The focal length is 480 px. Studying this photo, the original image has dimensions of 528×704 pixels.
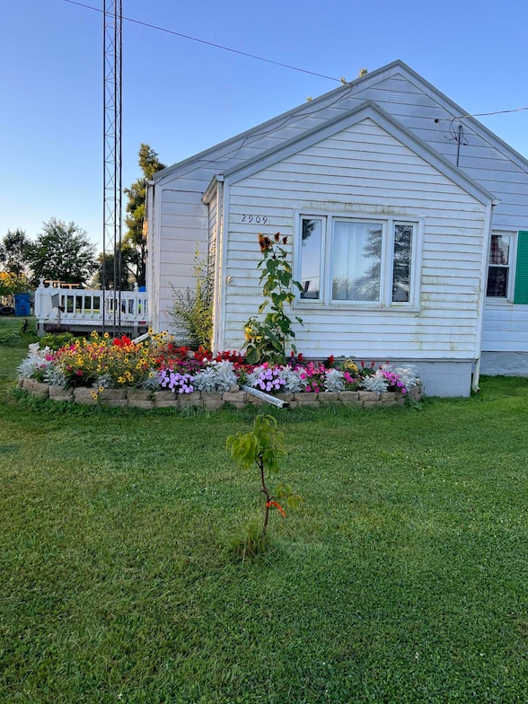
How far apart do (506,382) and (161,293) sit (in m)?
5.71

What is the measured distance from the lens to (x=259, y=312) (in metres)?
6.17

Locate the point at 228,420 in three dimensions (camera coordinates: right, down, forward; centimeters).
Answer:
(-37, 72, 510)

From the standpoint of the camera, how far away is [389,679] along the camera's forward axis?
5.55 ft

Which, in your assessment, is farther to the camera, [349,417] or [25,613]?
[349,417]

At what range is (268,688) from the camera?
1646mm

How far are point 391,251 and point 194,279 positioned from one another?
312cm

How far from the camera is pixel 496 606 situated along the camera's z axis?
2.12 meters

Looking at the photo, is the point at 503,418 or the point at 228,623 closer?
the point at 228,623

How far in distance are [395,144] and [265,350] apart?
3261mm

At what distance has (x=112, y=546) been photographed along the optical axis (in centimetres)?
251

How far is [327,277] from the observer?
6335 mm

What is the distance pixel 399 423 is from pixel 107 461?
3.08m

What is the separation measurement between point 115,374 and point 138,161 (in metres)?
20.2

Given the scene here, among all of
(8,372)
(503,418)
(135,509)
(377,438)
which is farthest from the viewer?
(8,372)

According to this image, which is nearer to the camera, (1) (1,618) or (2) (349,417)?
(1) (1,618)

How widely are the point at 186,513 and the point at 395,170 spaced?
533 cm

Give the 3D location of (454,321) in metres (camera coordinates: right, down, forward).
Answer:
(2.65, -0.42, 6.69)

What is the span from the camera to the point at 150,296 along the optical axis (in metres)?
8.34

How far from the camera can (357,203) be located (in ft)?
20.9

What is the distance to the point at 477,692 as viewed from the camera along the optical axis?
1.65 metres

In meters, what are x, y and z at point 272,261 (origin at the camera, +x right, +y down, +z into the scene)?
(0.10, -1.07, 5.70)

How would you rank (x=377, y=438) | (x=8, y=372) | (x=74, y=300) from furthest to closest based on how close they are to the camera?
(x=74, y=300) → (x=8, y=372) → (x=377, y=438)
